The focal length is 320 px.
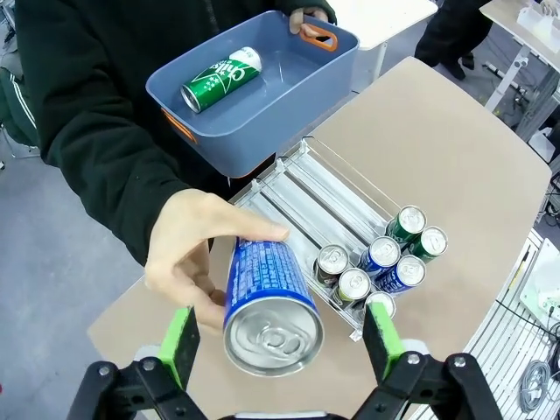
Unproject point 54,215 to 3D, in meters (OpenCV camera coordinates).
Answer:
(-1.444, 0.023, 1.639)

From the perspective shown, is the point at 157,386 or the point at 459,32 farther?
the point at 459,32

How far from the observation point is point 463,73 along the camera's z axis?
203.3 centimetres

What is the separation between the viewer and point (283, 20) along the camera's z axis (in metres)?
0.499

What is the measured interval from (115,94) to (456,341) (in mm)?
772

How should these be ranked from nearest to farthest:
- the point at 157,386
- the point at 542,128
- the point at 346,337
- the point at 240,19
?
1. the point at 157,386
2. the point at 240,19
3. the point at 346,337
4. the point at 542,128

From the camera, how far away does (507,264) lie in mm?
606

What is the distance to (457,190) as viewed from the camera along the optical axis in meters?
0.682

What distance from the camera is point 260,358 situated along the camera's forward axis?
0.523 feet

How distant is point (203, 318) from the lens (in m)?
0.228

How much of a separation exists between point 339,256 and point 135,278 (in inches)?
52.83

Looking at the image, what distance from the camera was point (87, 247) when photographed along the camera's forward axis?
61.43 inches

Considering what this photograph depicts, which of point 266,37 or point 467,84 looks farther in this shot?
point 467,84

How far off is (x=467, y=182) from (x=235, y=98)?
586 mm

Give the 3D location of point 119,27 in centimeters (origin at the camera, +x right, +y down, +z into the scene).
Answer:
(-25.0, -28.4, 38.1)

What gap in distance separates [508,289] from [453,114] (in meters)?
0.525

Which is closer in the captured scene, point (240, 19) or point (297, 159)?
point (240, 19)

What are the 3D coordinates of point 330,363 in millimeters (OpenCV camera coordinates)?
(92, 288, 547)

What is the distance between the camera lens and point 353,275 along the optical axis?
19.32 inches

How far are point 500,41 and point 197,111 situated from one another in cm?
344.5

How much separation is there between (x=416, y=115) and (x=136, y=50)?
691mm

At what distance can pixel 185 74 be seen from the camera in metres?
0.450

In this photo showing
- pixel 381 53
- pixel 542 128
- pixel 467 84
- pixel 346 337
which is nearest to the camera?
pixel 346 337
